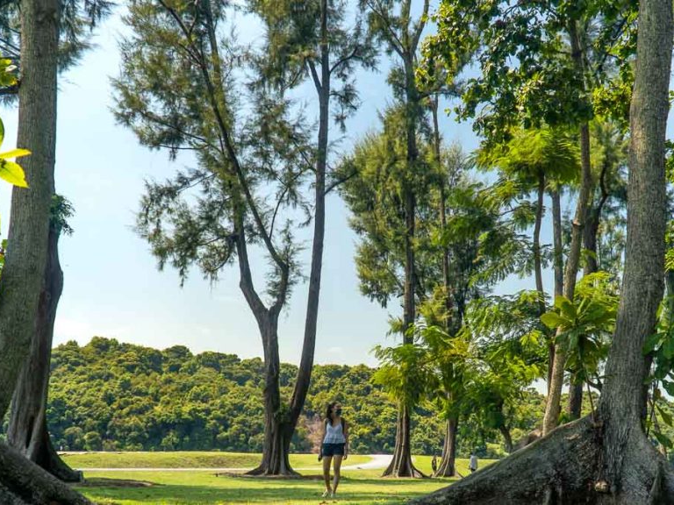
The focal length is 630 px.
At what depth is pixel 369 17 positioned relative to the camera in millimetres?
23594

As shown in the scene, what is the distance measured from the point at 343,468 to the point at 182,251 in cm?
1215

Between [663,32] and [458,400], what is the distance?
36.5 ft

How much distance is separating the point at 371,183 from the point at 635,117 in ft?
67.9

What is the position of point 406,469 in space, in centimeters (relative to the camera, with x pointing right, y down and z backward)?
(239, 744, -2164)

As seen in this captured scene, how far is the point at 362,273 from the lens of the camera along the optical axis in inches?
1096

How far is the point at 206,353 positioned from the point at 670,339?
4566 cm

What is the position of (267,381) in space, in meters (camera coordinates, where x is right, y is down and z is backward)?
(-2.34, 4.35, -21.28)

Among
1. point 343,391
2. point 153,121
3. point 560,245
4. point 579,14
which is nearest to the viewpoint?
point 579,14

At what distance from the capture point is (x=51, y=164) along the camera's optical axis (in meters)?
4.43

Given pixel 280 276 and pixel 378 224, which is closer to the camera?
pixel 280 276

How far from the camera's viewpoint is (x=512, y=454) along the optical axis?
188 inches

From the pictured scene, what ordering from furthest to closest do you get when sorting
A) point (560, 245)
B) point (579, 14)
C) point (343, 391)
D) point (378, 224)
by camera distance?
1. point (343, 391)
2. point (378, 224)
3. point (560, 245)
4. point (579, 14)

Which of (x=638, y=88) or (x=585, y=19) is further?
(x=585, y=19)

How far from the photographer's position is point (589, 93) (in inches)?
355

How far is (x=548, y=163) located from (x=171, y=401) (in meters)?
33.7

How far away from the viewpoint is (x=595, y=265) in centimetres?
1909

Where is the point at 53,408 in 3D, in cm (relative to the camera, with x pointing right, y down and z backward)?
(-1641, 909, -3695)

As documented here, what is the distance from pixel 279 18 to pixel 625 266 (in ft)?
64.3

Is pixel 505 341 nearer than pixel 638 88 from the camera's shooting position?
No

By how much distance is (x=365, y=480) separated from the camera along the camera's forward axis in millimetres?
17319

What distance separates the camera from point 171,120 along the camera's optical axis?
70.7 ft

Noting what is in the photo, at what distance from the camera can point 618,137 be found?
68.1ft
